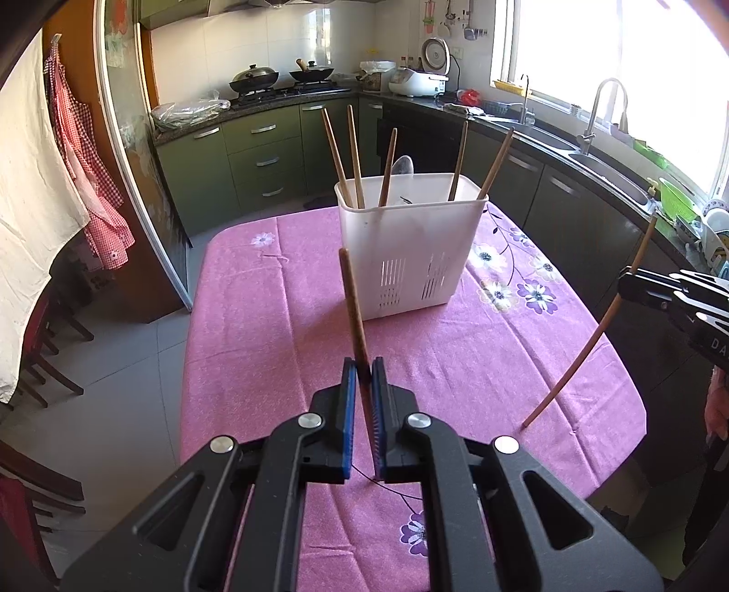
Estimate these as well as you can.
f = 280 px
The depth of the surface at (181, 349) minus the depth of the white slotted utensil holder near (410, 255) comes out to 85 centimetres.
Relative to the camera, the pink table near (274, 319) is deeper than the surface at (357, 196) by 9 centimetres.
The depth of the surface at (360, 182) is 25 centimetres.
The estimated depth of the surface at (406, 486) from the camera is 21 centimetres.
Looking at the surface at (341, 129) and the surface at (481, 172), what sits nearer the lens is the surface at (481, 172).
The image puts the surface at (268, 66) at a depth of 142 centimetres.
